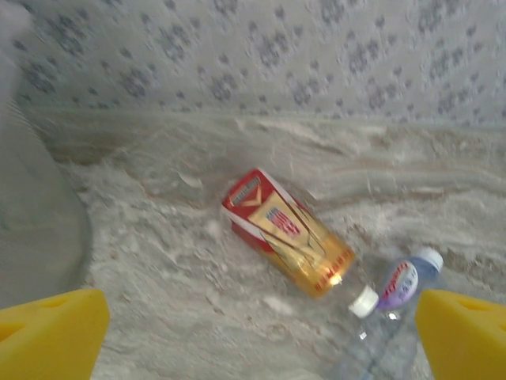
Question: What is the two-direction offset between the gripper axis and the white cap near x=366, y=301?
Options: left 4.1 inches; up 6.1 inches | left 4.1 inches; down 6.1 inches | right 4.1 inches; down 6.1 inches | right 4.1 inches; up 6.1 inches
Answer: right 4.1 inches; down 6.1 inches

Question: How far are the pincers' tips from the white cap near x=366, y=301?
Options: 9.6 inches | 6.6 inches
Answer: 9.6 inches

